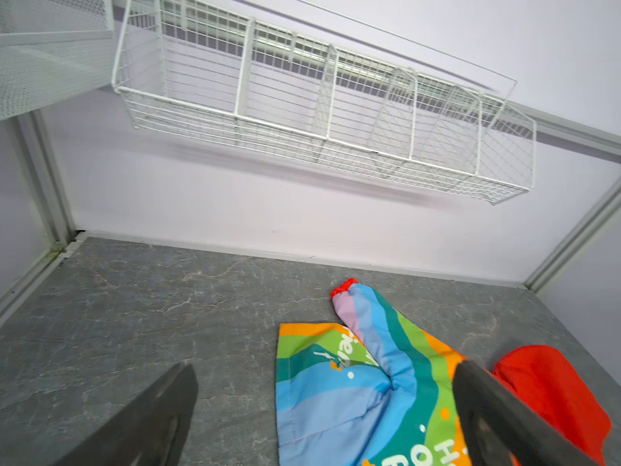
Q: In this image, which is closer: the spot at pixel (161, 356) or the spot at pixel (530, 111)?
A: spot at pixel (161, 356)
Q: Tell me which of the spot at pixel (25, 450) and the spot at pixel (143, 318) sits nearer to the lens.
A: spot at pixel (25, 450)
Q: From this vantage point, how far off is the spot at pixel (502, 32)? In cm, please. Leave out the unit.
A: 40.3
Q: Looking at this photo, what's the depth of the spot at pixel (349, 227)? In cm, please. Leave out the unit.
A: 60.7
Q: Find the distance between the spot at pixel (383, 284) and the camera. In cm, please. Leave out the unit.
A: 60.6
Q: Could you work out the distance between the spot at pixel (502, 32) and the spot at pixel (530, 111)? In cm, please. Leave out the unit.
A: 14.0
